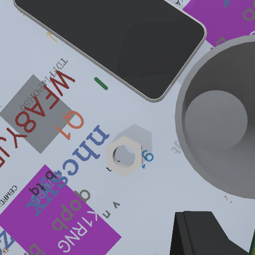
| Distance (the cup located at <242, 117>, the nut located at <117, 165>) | 97 mm. |
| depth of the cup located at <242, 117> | 201 mm. |
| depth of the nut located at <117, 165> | 201 mm. |
